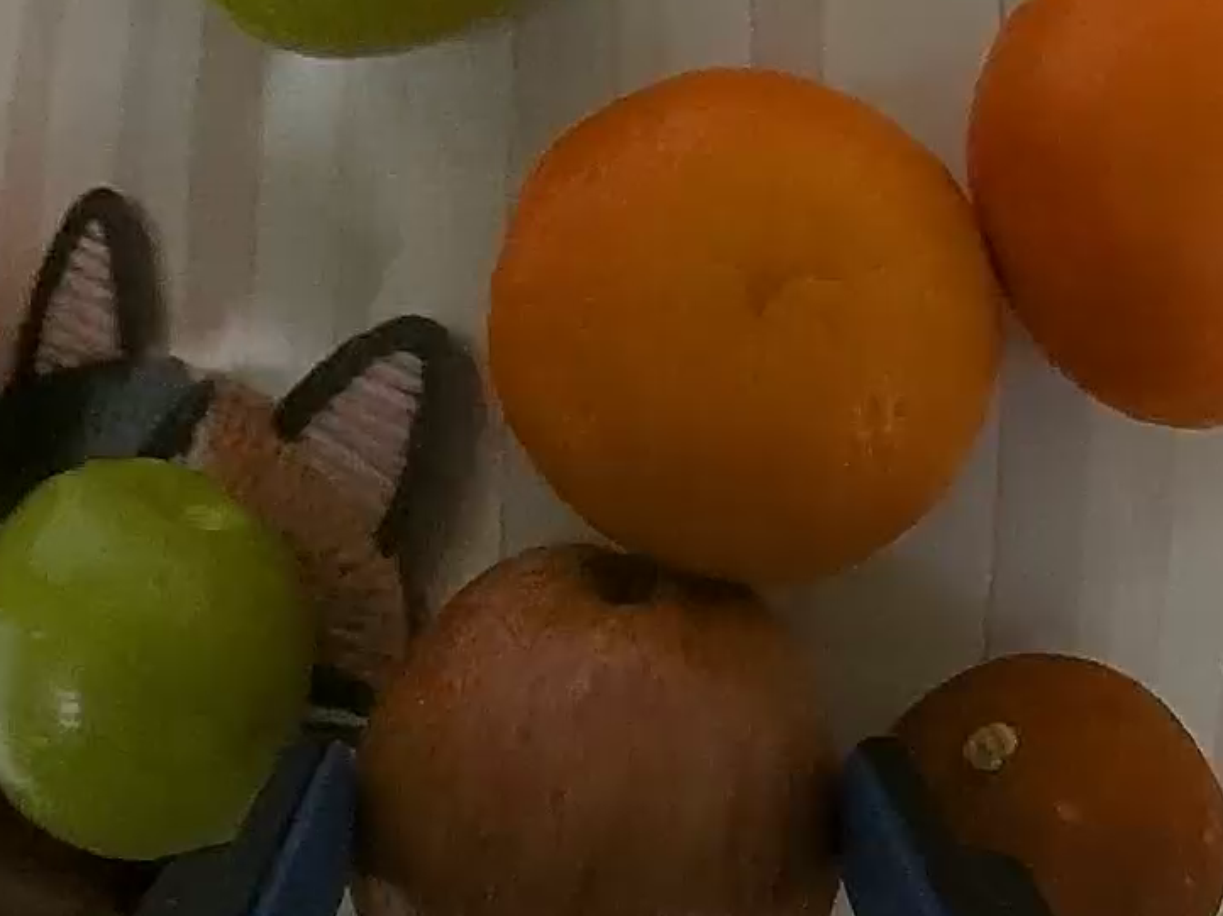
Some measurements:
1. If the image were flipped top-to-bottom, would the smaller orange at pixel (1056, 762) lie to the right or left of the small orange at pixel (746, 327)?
right
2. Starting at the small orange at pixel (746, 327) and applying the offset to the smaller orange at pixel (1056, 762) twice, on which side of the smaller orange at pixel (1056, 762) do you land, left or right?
right
